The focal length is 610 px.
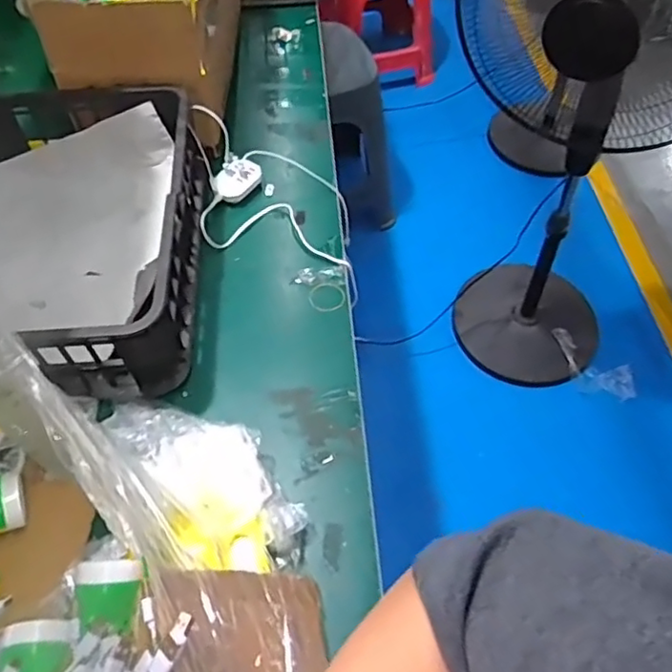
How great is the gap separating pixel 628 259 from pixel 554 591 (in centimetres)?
163.6

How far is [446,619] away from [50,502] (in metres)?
0.458

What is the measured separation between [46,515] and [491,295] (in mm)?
1196

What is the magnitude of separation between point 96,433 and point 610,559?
41.5 cm

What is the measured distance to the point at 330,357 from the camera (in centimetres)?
73.7

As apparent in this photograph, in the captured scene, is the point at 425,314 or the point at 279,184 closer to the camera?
the point at 279,184

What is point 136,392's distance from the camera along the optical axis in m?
0.695

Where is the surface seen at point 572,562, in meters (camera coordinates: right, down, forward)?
(0.103, 0.097, 0.280)

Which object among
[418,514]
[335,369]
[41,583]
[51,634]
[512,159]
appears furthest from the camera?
[512,159]

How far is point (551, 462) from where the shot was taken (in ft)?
4.594

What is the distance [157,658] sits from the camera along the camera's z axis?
0.421 meters

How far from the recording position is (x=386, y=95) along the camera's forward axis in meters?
2.064

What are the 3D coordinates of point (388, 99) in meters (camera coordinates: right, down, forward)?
(0.183, -0.819, 2.053)

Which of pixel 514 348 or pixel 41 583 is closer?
pixel 41 583

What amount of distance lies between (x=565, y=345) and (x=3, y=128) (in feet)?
4.185

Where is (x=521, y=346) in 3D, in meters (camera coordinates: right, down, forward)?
(0.465, 0.023, 1.556)

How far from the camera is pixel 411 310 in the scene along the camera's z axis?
62.35 inches

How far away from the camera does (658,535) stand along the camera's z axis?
4.415 ft

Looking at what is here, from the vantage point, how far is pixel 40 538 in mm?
606

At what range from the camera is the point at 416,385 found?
1492mm

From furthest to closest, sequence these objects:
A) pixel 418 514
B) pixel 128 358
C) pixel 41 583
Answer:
pixel 418 514
pixel 128 358
pixel 41 583

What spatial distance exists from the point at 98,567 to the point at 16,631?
70 millimetres

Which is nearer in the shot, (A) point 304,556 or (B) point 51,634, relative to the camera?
(B) point 51,634
